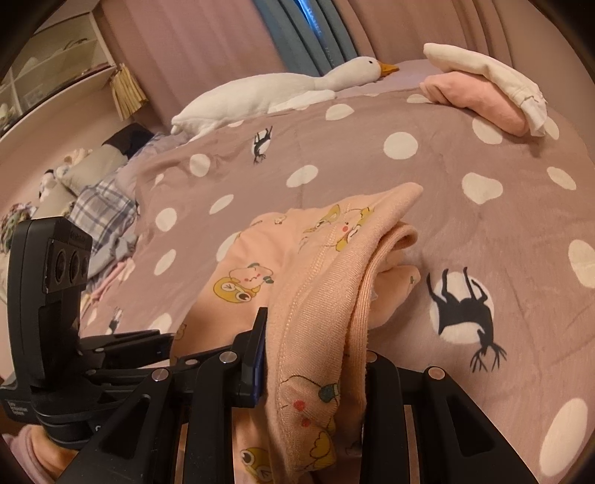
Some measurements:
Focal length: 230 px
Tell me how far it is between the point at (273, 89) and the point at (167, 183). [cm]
Roughly 43.3 centimetres in a straight line.
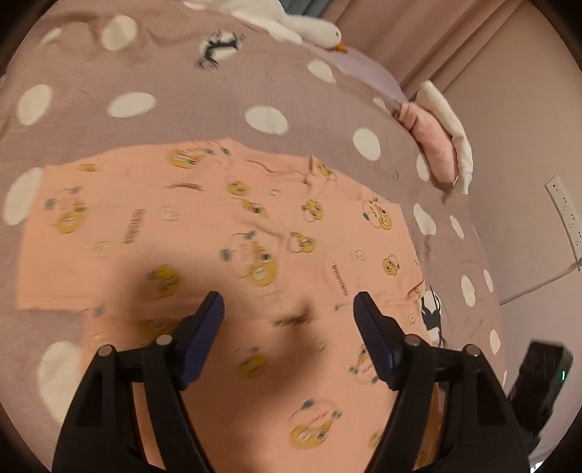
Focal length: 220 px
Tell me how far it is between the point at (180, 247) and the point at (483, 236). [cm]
Roughly 116.8 centimetres in a straight line.
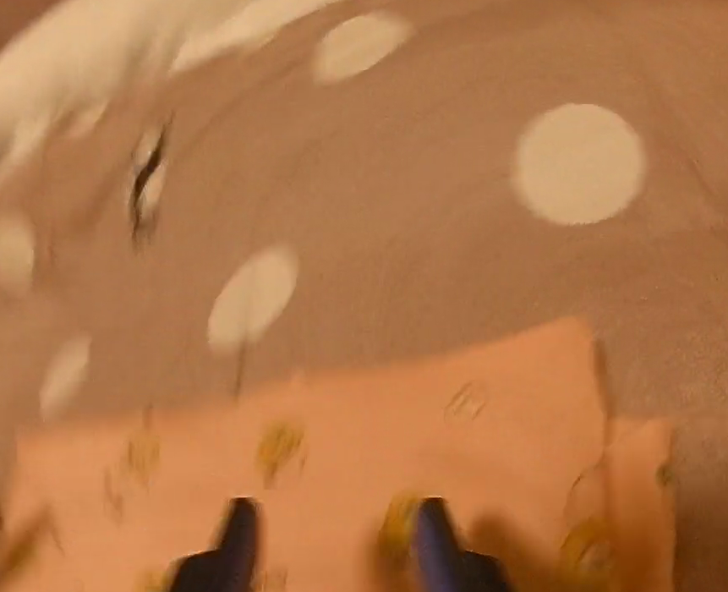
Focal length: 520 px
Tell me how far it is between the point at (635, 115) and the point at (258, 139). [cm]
Roughly 24.1 centimetres in a straight line.
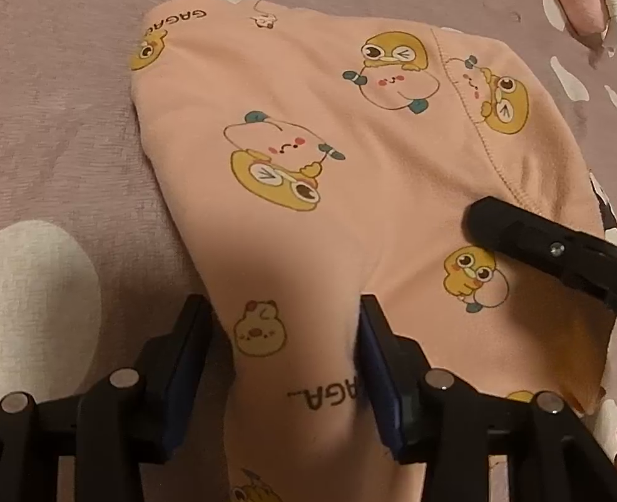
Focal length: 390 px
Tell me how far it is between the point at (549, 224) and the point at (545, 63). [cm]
Roughly 33.5 centimetres in a straight line.
